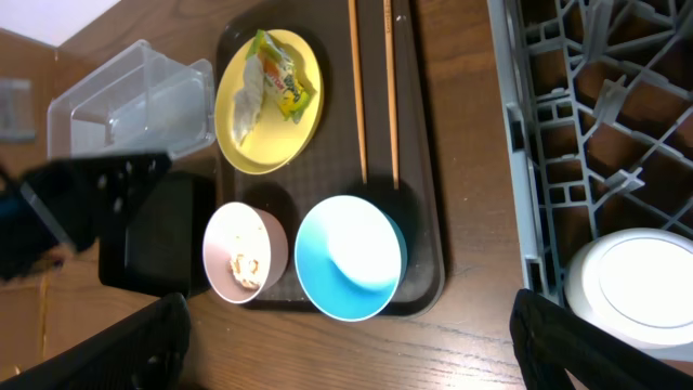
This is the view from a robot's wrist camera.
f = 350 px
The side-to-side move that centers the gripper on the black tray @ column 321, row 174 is one inch left.
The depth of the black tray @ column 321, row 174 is sixteen inches.
